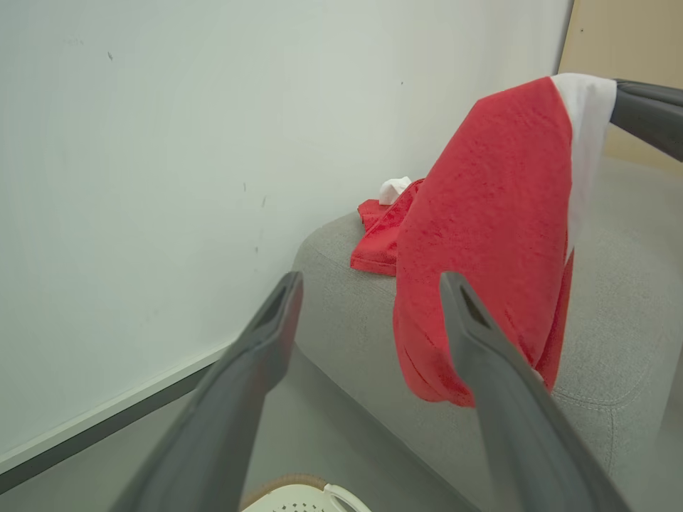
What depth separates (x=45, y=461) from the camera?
55.5 centimetres

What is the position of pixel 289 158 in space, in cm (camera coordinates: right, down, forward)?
(-9.8, -19.1, 68.5)

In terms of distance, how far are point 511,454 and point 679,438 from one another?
879 millimetres

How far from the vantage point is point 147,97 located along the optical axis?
1.635ft

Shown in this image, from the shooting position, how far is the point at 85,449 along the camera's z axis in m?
0.58

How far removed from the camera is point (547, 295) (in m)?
0.20

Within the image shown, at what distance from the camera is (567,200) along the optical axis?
193 millimetres

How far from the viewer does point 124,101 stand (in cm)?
48.3

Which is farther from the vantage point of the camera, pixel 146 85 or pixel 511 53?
pixel 511 53

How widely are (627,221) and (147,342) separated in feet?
2.93

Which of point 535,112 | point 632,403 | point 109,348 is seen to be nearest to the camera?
point 535,112

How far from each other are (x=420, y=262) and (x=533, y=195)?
82mm

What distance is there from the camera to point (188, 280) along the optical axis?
2.083ft

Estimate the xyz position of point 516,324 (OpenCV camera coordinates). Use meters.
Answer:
(0.110, 0.043, 0.206)

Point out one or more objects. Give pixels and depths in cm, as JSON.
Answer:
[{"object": "garment", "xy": [489, 235], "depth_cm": 21.3}]

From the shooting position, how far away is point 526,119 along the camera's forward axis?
0.674 ft

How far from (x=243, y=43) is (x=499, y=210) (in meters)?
0.52

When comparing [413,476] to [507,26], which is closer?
[413,476]
